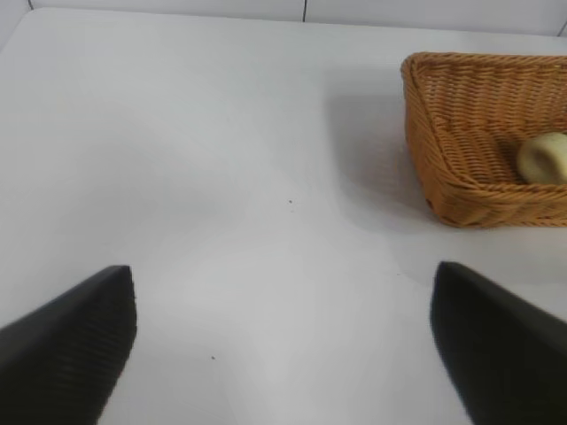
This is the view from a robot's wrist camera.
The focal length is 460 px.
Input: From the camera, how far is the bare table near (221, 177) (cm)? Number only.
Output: 46.5
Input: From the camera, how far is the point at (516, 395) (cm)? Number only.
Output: 8.6
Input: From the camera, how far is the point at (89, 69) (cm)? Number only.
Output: 56.1
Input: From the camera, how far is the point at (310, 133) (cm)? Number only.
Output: 51.9
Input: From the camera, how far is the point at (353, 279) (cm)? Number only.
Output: 39.8
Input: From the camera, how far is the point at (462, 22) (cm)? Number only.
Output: 68.0
